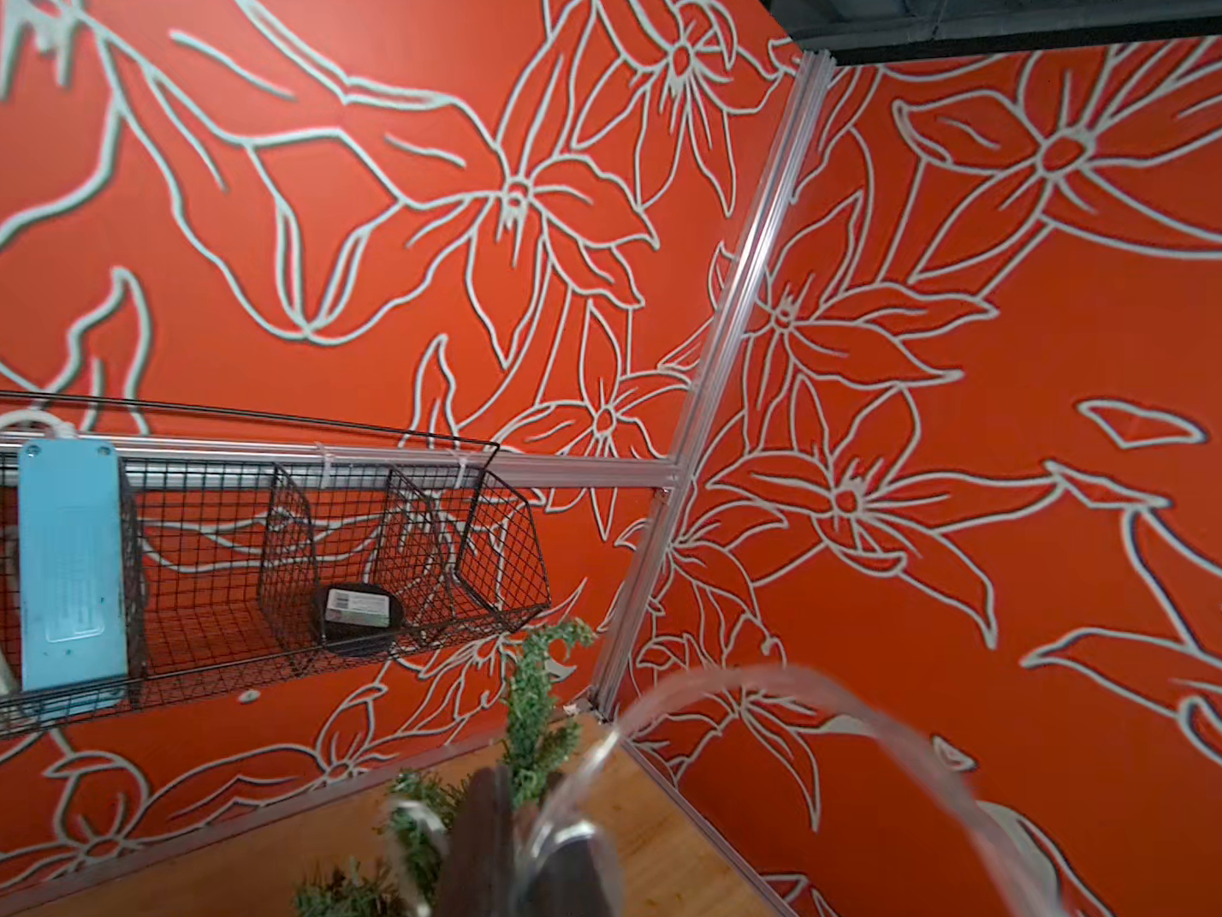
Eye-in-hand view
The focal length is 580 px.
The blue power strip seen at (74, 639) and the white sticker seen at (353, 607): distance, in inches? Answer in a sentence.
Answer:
The segment joining the blue power strip seen at (74, 639) and the white sticker seen at (353, 607) has a length of 8.1 inches.
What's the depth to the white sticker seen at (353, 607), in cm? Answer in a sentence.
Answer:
Seen from the camera, the white sticker seen at (353, 607) lies at a depth of 51.6 centimetres.
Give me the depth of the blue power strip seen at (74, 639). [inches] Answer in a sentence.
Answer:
In this image, the depth of the blue power strip seen at (74, 639) is roughly 13.7 inches.
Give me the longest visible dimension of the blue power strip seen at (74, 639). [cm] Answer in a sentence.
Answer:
The object referred to as the blue power strip seen at (74, 639) is roughly 14.2 centimetres long.
